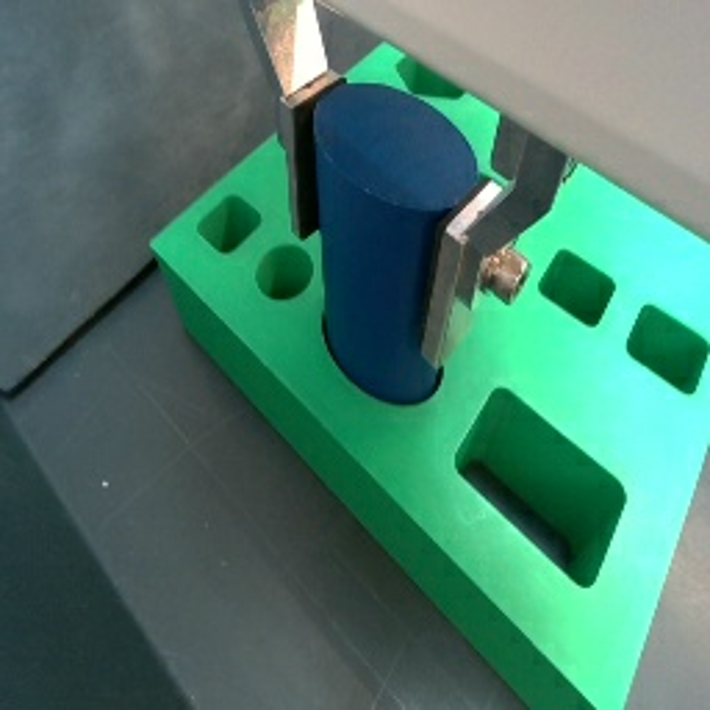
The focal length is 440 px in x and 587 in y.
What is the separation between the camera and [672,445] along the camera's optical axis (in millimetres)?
161

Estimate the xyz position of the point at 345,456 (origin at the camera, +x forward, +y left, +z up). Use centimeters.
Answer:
(16.8, 0.1, -2.8)

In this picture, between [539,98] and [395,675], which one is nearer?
[539,98]

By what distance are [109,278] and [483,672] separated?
254 mm

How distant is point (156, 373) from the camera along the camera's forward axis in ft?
0.798

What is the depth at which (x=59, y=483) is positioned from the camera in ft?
0.706

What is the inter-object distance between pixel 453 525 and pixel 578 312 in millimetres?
120

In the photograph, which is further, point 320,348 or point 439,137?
point 320,348

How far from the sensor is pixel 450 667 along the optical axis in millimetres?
174

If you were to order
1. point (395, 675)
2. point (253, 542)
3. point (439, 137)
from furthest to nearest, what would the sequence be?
point (253, 542), point (395, 675), point (439, 137)

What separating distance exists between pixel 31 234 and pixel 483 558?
26.0 cm

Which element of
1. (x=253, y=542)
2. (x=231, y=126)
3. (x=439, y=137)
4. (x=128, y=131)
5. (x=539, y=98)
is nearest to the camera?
(x=539, y=98)

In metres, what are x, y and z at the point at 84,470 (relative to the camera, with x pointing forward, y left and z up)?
(0.218, 0.133, -0.043)

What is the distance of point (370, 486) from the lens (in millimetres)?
165

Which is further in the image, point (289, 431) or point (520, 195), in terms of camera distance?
point (289, 431)

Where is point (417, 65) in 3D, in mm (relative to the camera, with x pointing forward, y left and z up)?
(272, -45, 139)

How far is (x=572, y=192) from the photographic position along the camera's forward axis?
22.4 centimetres

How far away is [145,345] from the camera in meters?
0.252

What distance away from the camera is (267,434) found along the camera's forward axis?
8.82 inches

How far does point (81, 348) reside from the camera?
0.252m

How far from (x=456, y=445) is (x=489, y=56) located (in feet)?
0.384

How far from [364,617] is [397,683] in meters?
0.023

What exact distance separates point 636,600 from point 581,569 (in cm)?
3.1
